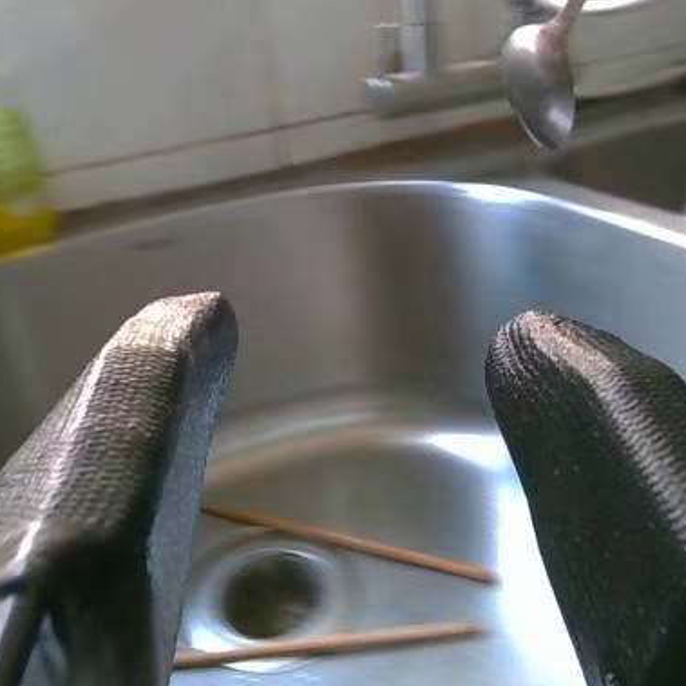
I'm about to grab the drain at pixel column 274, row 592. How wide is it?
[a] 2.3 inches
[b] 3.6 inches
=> a
